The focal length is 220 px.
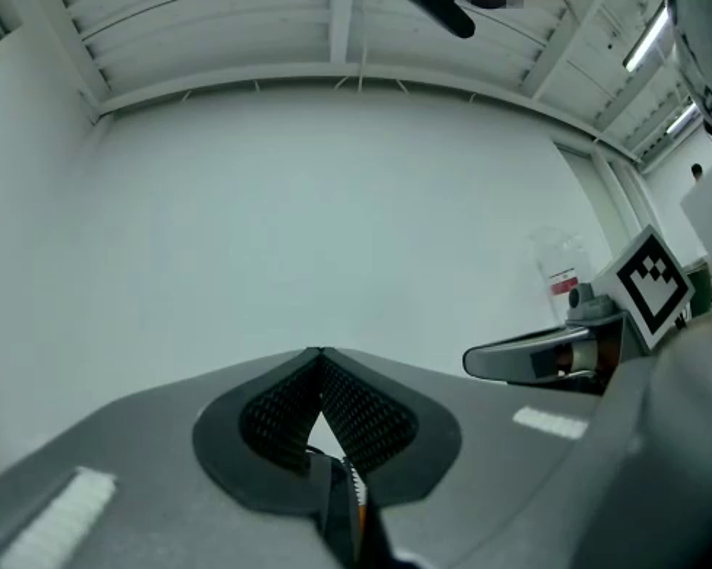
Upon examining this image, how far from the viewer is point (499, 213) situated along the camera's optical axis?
1.114m

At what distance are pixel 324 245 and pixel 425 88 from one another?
1.643 meters

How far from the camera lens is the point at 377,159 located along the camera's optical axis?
1049 mm

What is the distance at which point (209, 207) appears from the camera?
0.812m

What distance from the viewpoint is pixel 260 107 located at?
1.021m

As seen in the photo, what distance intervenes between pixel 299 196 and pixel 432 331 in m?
0.806

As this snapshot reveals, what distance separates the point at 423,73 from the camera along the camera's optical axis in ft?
3.692

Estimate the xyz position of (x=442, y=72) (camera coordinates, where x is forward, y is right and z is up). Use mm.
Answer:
(1154, 722, 1503)

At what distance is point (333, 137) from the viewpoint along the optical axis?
1.040 m

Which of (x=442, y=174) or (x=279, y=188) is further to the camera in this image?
(x=442, y=174)

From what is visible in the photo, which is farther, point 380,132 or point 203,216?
point 380,132

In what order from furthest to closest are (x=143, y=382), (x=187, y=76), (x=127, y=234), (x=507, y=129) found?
(x=507, y=129) > (x=187, y=76) > (x=127, y=234) > (x=143, y=382)

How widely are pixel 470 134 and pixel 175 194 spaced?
6.143ft

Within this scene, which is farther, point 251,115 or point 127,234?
point 251,115

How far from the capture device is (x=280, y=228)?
0.861 meters

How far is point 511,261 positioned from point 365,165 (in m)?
0.894

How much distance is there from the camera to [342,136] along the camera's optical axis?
105.5 centimetres

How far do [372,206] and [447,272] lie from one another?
17.30 inches

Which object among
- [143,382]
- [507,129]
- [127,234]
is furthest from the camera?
[507,129]

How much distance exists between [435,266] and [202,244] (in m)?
1.007

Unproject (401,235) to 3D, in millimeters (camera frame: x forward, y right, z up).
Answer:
(957, 205, 211)

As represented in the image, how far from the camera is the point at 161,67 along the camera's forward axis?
26.90 inches

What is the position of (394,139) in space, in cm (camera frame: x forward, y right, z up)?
(111.5, 25.3, 82.7)
